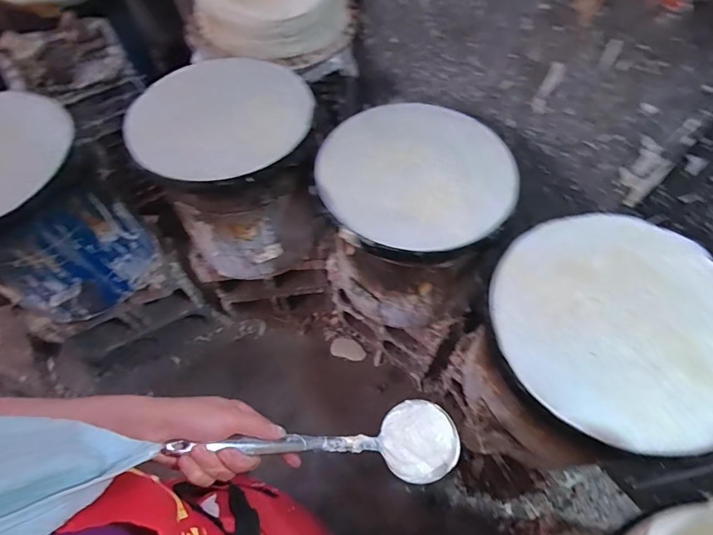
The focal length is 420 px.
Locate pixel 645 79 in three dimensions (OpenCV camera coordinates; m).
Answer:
(0.491, -0.319, 0.711)

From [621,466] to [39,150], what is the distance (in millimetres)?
1800

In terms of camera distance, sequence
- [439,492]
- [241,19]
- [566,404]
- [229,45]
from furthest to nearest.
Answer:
[439,492] > [229,45] > [241,19] > [566,404]

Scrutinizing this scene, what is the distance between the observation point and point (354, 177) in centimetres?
84.1

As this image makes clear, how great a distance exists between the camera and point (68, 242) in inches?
36.37

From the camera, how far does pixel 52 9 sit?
1.179 m

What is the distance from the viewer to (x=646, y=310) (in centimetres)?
64.5

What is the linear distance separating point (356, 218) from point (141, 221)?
0.832m

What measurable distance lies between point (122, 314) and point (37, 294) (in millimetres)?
318

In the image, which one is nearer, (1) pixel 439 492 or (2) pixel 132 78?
(2) pixel 132 78

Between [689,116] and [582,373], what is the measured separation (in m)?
0.467

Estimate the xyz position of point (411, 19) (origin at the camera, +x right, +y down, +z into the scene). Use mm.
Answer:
(138, -618, 1043)

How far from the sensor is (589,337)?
0.631 m

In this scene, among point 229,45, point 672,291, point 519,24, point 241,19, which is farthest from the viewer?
point 229,45

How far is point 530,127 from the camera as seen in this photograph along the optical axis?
0.947 m

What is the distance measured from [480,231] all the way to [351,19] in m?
0.826

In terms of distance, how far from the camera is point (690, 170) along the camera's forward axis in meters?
0.770

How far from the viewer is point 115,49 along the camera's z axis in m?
1.170

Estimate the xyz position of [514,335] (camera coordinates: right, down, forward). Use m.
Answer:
(0.245, 0.105, 0.647)

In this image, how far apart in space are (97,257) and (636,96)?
1.193m

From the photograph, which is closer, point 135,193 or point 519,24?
point 519,24

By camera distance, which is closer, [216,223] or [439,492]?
[216,223]

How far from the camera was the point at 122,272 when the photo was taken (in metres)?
1.104
